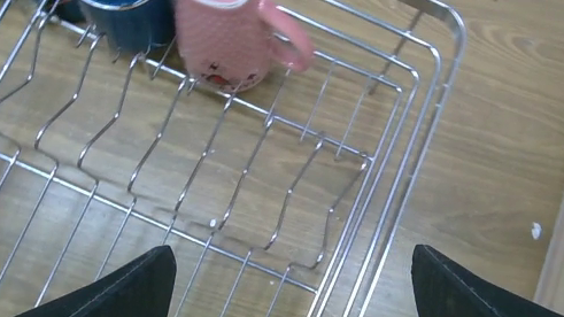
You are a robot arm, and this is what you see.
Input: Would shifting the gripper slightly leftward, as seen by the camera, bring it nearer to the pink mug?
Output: yes
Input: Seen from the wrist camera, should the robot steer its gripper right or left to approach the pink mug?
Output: left
